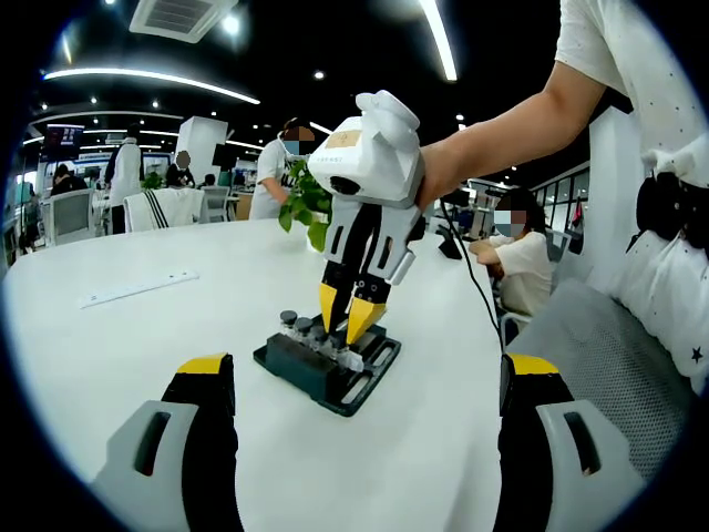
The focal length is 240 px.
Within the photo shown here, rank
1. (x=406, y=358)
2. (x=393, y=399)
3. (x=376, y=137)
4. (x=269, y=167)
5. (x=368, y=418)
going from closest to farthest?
(x=376, y=137)
(x=368, y=418)
(x=393, y=399)
(x=406, y=358)
(x=269, y=167)

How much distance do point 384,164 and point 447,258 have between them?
0.922m

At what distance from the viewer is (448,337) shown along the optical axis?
0.357 meters

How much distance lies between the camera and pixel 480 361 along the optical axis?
0.956ft

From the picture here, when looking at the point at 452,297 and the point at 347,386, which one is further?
the point at 452,297

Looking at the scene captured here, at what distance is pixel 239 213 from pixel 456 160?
178.05 inches

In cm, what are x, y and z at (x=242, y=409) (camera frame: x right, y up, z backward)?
(-11.3, -14.2, -16.4)

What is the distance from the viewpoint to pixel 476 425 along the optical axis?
0.580 ft

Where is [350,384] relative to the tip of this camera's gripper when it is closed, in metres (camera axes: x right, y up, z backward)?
(-0.017, -0.077, -0.112)

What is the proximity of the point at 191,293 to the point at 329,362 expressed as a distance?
0.325 m

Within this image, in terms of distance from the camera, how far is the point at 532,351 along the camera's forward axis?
258 millimetres

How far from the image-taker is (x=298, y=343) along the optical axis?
224 mm

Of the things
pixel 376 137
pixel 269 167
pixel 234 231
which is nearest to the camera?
pixel 376 137

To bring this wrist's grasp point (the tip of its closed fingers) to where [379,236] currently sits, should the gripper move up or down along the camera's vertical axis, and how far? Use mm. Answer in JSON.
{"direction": "up", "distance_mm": 77}

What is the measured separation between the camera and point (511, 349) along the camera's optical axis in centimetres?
30.5

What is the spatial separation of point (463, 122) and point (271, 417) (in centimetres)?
518.9

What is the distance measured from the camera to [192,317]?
28.0 centimetres

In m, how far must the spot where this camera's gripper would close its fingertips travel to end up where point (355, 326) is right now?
0.082

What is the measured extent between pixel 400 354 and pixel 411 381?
5.7 centimetres

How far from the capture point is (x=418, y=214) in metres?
0.185

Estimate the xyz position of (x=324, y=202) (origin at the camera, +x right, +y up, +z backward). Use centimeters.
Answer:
(-11.5, 16.7, -67.7)

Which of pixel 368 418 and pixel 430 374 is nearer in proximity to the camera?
pixel 368 418

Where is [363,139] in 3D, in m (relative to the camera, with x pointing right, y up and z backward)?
(0.001, 0.078, -0.139)

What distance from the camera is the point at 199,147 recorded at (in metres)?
4.409

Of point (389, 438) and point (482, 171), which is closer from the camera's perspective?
point (389, 438)

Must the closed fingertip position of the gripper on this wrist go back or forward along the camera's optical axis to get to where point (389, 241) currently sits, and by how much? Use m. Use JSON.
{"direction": "forward", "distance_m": 0.078}

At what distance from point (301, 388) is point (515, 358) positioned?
19.9 centimetres
